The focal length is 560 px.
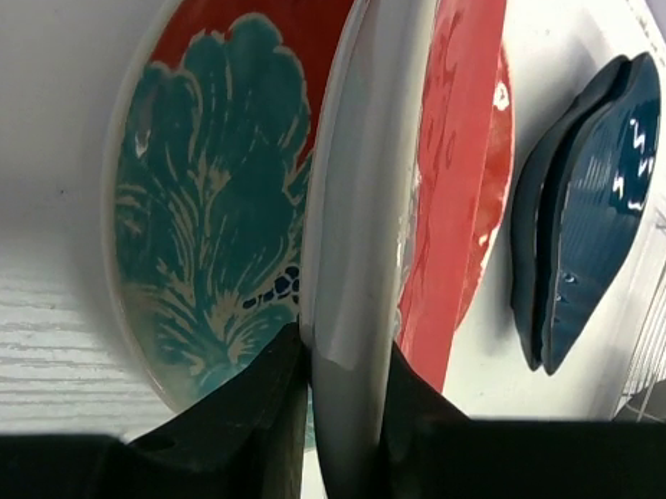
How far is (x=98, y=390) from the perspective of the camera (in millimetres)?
193

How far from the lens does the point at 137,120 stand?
6.31 inches

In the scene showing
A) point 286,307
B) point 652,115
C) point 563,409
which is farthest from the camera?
point 563,409

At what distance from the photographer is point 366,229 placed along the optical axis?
9.9 cm

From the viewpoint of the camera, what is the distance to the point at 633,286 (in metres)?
0.60

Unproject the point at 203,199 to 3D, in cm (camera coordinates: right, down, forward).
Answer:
(-4.1, -1.6, 18.3)

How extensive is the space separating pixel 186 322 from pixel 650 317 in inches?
26.14

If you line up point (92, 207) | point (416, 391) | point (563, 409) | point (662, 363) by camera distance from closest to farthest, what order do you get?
1. point (416, 391)
2. point (92, 207)
3. point (563, 409)
4. point (662, 363)

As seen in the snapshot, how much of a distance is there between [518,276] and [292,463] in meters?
0.29

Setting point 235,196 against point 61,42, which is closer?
point 61,42

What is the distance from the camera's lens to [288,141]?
20.3 centimetres

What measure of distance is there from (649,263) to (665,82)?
213 millimetres

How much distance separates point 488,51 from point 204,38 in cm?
10.4

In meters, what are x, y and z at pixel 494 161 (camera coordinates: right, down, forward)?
(0.083, -0.045, 0.288)

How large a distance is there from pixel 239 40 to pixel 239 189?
0.155ft

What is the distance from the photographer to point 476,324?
0.37 metres

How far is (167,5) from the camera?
6.72 inches

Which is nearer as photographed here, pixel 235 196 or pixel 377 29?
pixel 377 29

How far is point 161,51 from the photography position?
0.539 ft

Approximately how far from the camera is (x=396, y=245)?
100 millimetres

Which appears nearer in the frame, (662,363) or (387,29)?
(387,29)

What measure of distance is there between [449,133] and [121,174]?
11.3cm

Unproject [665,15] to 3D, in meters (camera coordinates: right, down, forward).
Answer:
(0.271, -0.191, 0.450)
